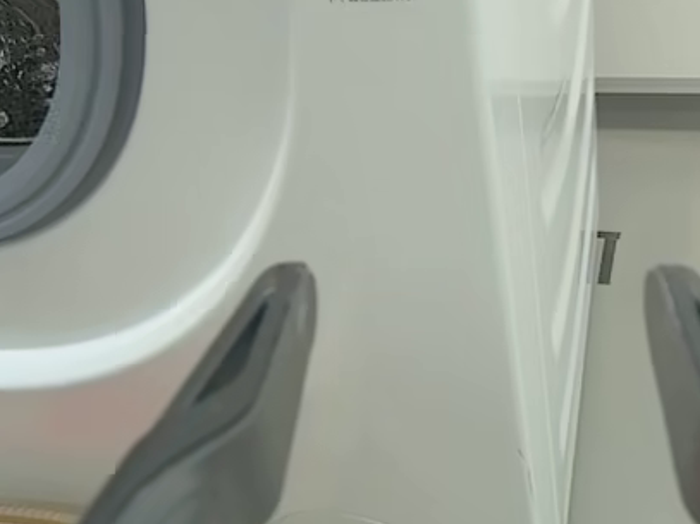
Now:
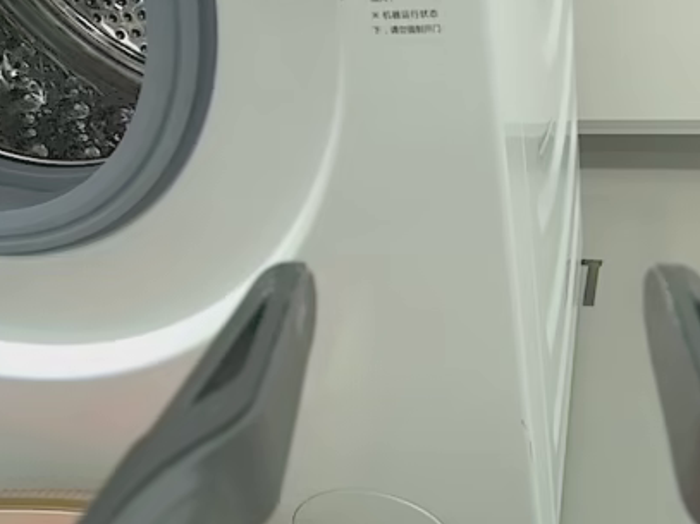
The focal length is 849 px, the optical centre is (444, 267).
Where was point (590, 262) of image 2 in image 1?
[607, 234]
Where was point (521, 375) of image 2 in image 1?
[517, 398]
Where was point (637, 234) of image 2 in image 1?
[657, 203]
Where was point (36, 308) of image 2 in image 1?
out of view
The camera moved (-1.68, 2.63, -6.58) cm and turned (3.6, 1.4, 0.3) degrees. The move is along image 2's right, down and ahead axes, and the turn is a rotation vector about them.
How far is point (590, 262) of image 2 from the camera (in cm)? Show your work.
Match in image 1: (607, 234)
Lens distortion: small
Without the rotation = (607, 234) rotated by (-3.6, -1.4, -0.3) degrees = (585, 287)
Disparity in y = 287 - 262 = 25 px
Pixels from centre = 287 - 267 = 20 px
Depth = (focal length * move down - pixels from centre * move ahead) / disparity = (849 * 2.63 - 20 * (-6.58)) / 25 = (2232.87 - (-131.6)) / 25 = 2364.47 / 25 = 94.6 cm
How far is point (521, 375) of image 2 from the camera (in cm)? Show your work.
Match in image 1: (517, 398)
Lens distortion: small
Without the rotation = (517, 398) rotated by (-3.6, -1.4, -0.3) degrees = (498, 453)
Disparity in y = 453 - 375 = 78 px
Pixels from centre = 453 - 267 = 186 px
Depth = (focal length * move down - pixels from centre * move ahead) / disparity = (849 * 2.63 - 186 * (-6.58)) / 78 = (2232.87 - (-1223.88)) / 78 = 3456.75 / 78 = 44.3 cm
